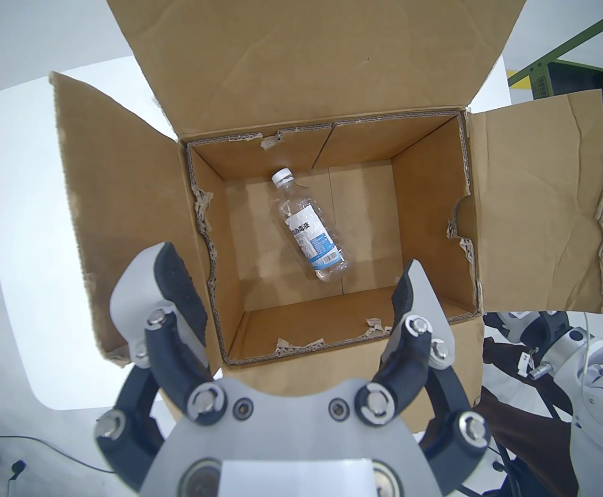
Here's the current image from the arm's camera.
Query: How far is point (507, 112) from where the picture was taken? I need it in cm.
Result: Roughly 21.8 cm.
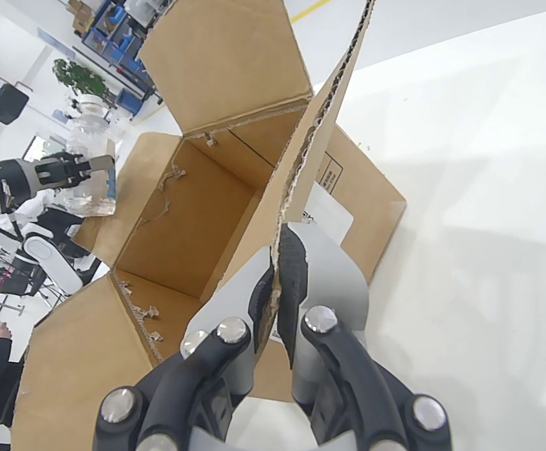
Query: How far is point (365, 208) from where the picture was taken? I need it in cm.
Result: Roughly 27.5 cm.
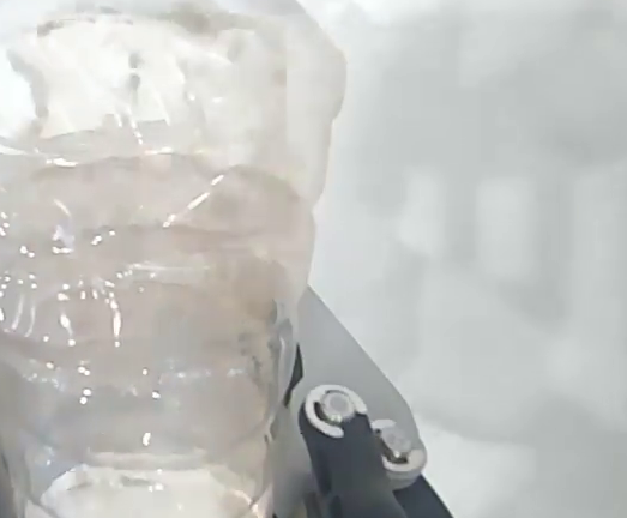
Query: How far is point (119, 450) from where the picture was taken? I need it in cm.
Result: Roughly 8.5 cm.
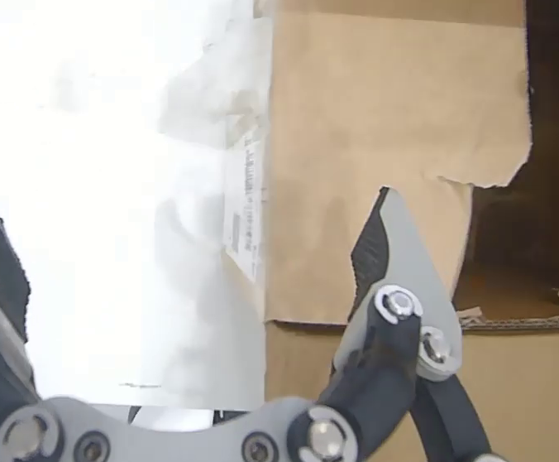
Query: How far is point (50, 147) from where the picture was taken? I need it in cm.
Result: Roughly 29.6 cm.
